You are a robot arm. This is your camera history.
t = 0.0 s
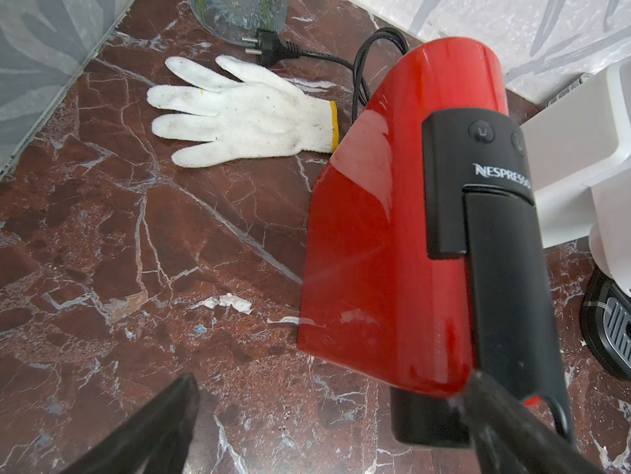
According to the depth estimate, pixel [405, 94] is 6 in from the camera.
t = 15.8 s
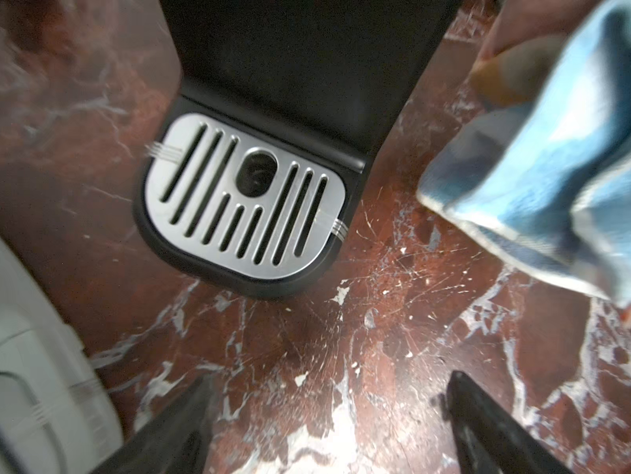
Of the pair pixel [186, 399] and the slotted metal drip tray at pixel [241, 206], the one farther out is the slotted metal drip tray at pixel [241, 206].
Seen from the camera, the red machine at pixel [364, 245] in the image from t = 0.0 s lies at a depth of 7 in.
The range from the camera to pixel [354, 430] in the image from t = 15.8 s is 6 in.
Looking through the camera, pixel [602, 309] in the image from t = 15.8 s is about 7 in away.
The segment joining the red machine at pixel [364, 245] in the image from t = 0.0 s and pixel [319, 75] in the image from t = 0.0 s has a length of 11 in.
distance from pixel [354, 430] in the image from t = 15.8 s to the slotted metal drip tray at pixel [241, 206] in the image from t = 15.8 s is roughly 5 in
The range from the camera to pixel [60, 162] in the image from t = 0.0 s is 10 in.
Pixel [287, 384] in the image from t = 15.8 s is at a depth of 6 in.
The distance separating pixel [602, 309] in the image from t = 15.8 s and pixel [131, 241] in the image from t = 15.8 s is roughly 13 in.
